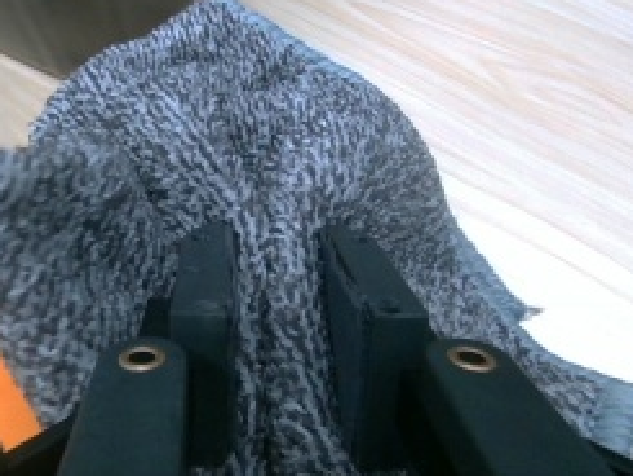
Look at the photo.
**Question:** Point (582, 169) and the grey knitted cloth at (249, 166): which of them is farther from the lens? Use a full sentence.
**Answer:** Between point (582, 169) and the grey knitted cloth at (249, 166), the greater distance from the camera belongs to point (582, 169).

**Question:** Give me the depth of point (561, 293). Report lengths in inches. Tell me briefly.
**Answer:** The range from the camera to point (561, 293) is 8.8 inches.

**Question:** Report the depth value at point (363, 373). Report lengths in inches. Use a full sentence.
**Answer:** By my estimate, point (363, 373) is 3.1 inches from the camera.

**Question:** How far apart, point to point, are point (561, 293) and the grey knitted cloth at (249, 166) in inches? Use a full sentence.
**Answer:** The actual distance between point (561, 293) and the grey knitted cloth at (249, 166) is close to 6.2 inches.

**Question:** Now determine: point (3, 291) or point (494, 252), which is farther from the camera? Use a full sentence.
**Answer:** When point (3, 291) and point (494, 252) are compared by camera distance, the farther is point (494, 252).

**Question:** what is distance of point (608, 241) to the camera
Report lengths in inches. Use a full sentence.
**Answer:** Relative to the camera, point (608, 241) sits at a depth of 9.3 inches.

